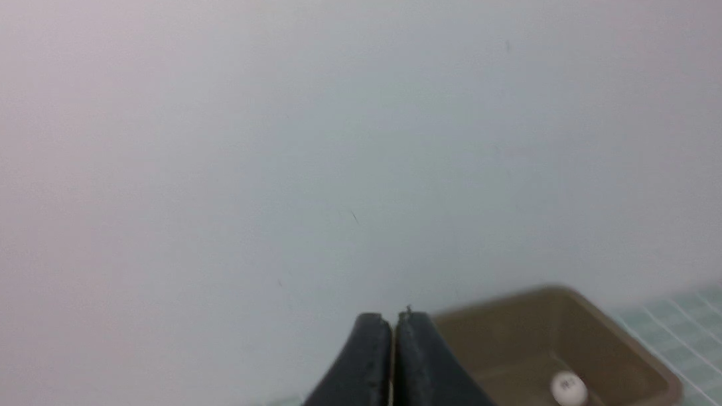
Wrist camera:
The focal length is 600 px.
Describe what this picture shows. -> A blurry view past dark gripper fingers shows a brown bin with rounded corners and a small whitish round object in it, with a plain pale wall behind and a pale green surface with lines at the right.
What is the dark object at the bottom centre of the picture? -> It looks like the dark fingers of the gripper.
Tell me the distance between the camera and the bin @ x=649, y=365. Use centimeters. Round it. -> About 65 centimetres.
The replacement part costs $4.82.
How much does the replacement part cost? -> The replacement part costs $4.82.
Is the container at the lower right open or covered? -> It is open at the top.
